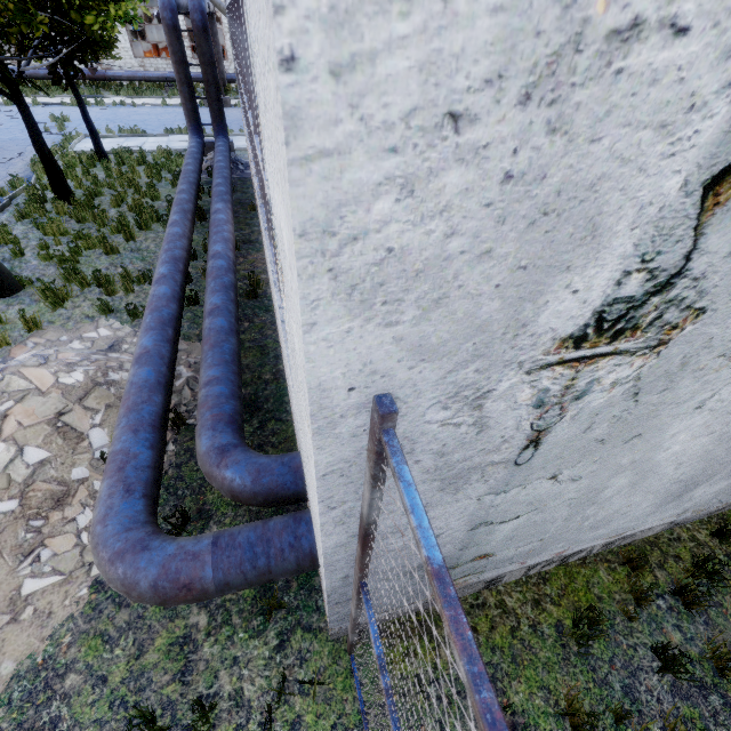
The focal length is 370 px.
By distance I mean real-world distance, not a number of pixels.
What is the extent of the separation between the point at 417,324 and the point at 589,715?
4687 mm

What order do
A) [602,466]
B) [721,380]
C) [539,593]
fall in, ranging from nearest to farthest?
[721,380] < [602,466] < [539,593]

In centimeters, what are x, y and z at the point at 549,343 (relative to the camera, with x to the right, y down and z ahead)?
(72, -9, 144)

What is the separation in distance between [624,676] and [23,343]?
10.7 m

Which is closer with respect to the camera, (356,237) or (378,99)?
(378,99)

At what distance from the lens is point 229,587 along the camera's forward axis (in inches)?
133

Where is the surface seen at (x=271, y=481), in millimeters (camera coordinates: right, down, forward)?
(-1025, 1261, 3977)

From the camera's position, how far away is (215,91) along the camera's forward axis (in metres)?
14.0

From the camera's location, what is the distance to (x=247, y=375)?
6.86 m

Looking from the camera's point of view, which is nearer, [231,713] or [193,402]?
[231,713]

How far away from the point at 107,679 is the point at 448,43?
219 inches

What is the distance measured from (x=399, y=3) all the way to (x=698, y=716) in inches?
241

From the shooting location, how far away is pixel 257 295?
28.4ft

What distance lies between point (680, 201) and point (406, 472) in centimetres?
118

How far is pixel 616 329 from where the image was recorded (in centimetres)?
150

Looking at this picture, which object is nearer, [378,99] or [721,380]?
[378,99]

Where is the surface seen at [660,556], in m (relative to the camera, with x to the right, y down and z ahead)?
(3.88, 2.51, 4.80)

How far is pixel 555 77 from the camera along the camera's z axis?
793 mm

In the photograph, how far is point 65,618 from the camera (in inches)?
159

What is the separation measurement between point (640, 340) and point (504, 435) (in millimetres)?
728

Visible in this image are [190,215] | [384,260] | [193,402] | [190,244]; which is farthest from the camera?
[190,215]

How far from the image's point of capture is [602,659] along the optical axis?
13.1ft

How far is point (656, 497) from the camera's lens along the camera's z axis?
3.62 meters
